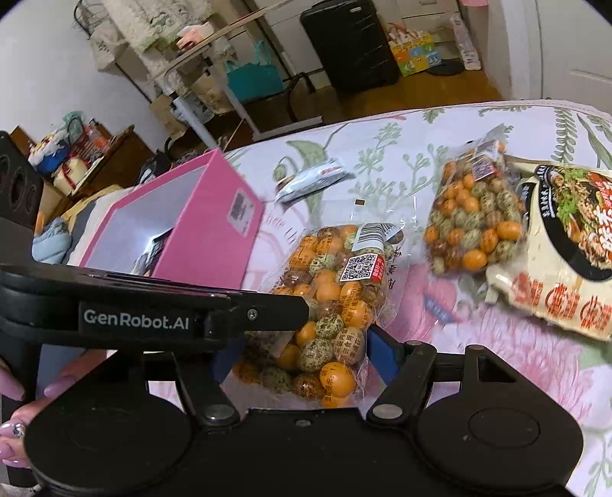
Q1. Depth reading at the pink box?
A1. around 27.4 centimeters

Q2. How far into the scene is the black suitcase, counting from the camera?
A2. around 106.2 centimeters

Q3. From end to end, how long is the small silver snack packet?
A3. around 8.9 centimeters

